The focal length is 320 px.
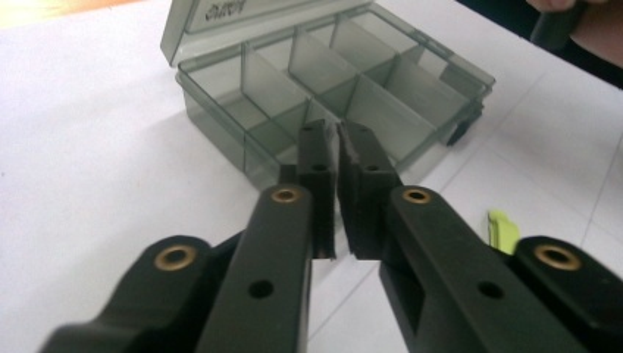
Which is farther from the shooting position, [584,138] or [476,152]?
[584,138]

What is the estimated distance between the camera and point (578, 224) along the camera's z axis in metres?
0.231

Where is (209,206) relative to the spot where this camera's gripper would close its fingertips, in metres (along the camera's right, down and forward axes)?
(-0.062, 0.022, 0.072)

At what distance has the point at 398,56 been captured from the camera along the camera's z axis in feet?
0.793

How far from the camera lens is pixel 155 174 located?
0.185 metres

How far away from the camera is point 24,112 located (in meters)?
0.192

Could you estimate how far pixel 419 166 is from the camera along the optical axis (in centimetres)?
23.2

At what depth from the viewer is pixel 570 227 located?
22.7 centimetres

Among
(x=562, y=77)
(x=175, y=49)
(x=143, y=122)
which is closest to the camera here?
(x=175, y=49)

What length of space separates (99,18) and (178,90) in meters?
0.108

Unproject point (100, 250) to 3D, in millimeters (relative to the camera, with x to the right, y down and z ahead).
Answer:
(-102, 36, 154)

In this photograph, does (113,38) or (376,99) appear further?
(113,38)

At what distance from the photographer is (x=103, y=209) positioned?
0.166m

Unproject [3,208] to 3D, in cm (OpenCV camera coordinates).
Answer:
(-15.2, 1.5, 15.6)

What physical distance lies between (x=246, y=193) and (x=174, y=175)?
43 mm

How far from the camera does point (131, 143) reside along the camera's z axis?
0.194 m

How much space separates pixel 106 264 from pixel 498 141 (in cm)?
29.2

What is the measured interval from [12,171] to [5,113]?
46mm

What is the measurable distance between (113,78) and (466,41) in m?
0.368

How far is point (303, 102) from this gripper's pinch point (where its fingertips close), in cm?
8.6

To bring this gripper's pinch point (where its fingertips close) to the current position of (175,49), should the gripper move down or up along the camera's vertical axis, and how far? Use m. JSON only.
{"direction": "up", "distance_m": 0.069}

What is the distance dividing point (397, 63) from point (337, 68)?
0.169 feet

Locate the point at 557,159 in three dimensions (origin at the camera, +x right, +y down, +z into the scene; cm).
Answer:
(21.2, -1.5, 27.2)

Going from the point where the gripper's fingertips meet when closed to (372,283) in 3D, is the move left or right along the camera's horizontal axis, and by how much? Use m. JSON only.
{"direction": "right", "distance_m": 0.028}

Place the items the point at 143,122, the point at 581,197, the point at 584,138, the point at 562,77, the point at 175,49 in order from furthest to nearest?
the point at 562,77, the point at 584,138, the point at 581,197, the point at 143,122, the point at 175,49

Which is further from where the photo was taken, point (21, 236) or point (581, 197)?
point (581, 197)

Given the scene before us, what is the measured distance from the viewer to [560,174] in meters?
0.261
